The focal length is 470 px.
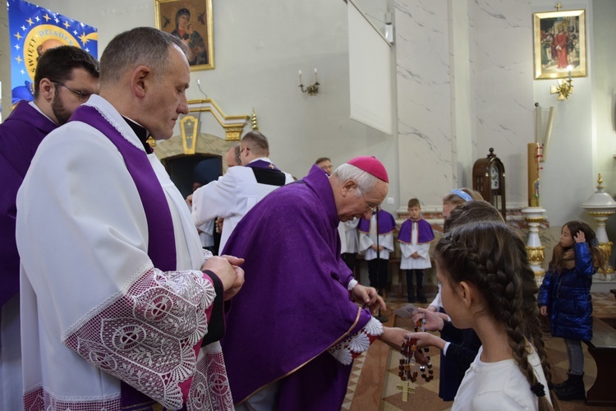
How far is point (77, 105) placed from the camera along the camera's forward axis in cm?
180

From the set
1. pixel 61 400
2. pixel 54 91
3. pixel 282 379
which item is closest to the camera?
pixel 61 400

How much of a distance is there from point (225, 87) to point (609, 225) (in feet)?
26.0

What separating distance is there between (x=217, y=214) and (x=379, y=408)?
224cm

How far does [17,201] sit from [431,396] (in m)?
3.65

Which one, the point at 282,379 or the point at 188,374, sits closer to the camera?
the point at 188,374

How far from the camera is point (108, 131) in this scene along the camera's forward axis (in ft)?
4.07

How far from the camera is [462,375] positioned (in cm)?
249

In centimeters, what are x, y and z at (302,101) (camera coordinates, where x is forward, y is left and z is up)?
(906, 10, 202)

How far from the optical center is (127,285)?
3.43ft

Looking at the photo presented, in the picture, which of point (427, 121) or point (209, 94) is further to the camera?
point (209, 94)

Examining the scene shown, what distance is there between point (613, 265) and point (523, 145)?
108 inches

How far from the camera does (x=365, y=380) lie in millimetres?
4180

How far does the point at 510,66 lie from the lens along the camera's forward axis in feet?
29.0

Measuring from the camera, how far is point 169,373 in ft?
3.68

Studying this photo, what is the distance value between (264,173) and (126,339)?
339 centimetres

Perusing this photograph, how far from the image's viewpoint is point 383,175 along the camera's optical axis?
2.40 m

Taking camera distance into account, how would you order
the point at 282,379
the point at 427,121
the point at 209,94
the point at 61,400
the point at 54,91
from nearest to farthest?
the point at 61,400
the point at 54,91
the point at 282,379
the point at 427,121
the point at 209,94

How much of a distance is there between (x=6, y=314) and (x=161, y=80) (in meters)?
0.94

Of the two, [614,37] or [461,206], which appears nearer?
[461,206]

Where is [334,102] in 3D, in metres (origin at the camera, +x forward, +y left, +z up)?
(8.87, -0.51, 1.96)

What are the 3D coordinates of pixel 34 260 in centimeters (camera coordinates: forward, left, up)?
(109, 64, -13)

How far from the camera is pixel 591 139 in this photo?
898 cm
